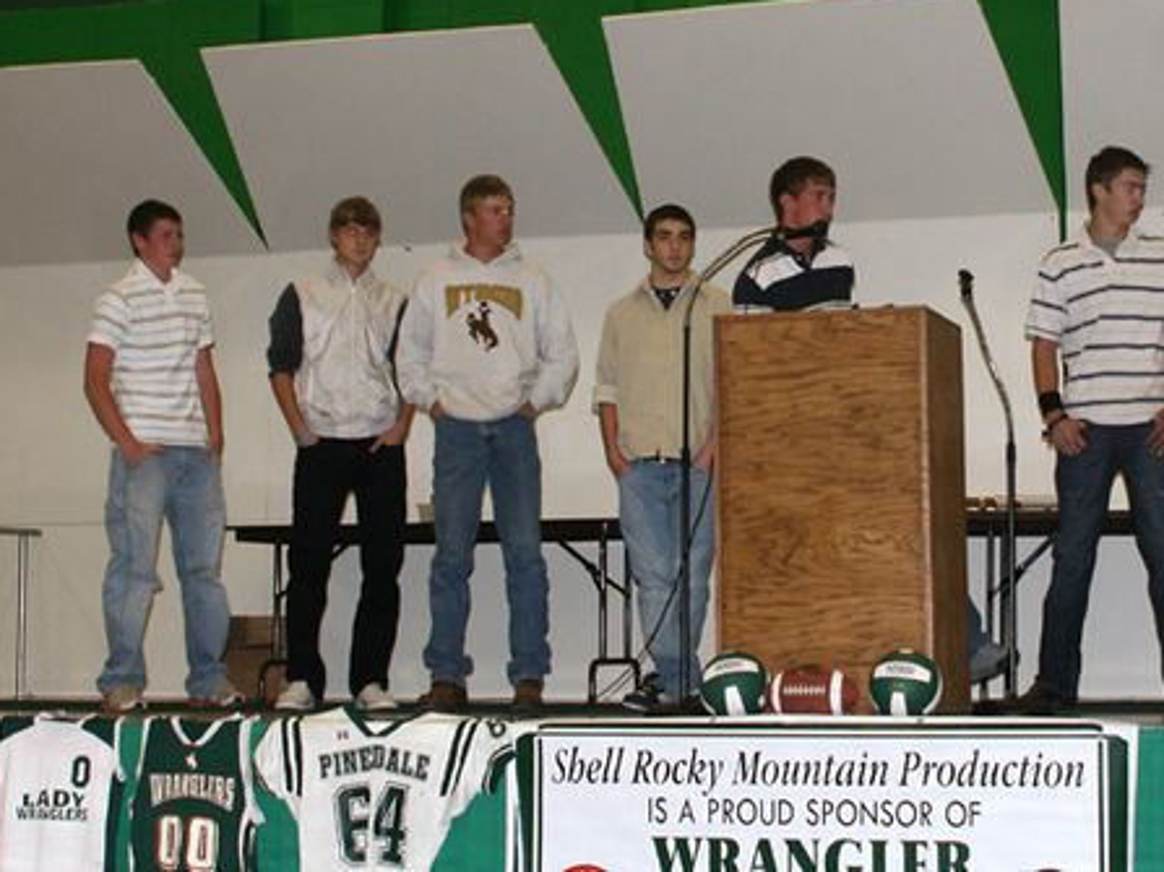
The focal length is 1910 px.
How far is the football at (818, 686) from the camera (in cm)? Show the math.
Edges: (769, 689), (856, 691)
Physical size ≈ 20.6 cm
Size in the image = √((856 - 769)² + (691 - 689)²) = 87 px
Distance = focal length × physical size / size in the image = 1910 × 20.6 / 87 = 452.3 cm
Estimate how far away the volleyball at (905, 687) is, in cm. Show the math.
Edges: (868, 683), (942, 683)
Physical size ≈ 16.9 cm
Size in the image = 942 - 868 = 74 px
Distance = focal length × physical size / size in the image = 1910 × 16.9 / 74 = 436.2 cm
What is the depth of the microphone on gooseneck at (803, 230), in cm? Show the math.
Edges: (776, 232), (829, 224)
Physical size ≈ 15.3 cm
Size in the image = √((829 - 776)² + (232 - 224)²) = 54 px
Distance = focal length × physical size / size in the image = 1910 × 15.3 / 54 = 541.2 cm
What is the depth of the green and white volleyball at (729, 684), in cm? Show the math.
Edges: (699, 686), (768, 686)
Physical size ≈ 16.1 cm
Size in the image = 768 - 699 = 69 px
Distance = focal length × physical size / size in the image = 1910 × 16.1 / 69 = 445.7 cm
